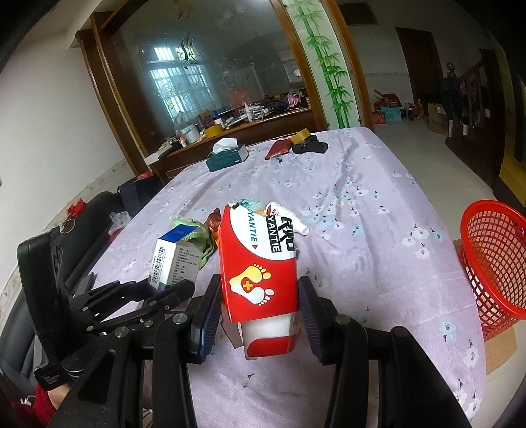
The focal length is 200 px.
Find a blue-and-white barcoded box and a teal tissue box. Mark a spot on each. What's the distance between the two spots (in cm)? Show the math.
Blue-and-white barcoded box: pixel (176, 260), depth ~ 17.3 cm
Teal tissue box: pixel (227, 158), depth ~ 70.3 cm
Gap across the image ~ 28.7 cm
Depth gap = 70.3 - 17.3 = 53.0 cm
Straight-line distance = sqrt(gap across the image**2 + depth gap**2) = sqrt(28.7**2 + 53.0**2) = 60.3 cm
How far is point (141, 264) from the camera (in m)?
0.41
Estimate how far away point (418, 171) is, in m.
1.54
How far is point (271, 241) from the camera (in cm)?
11.3
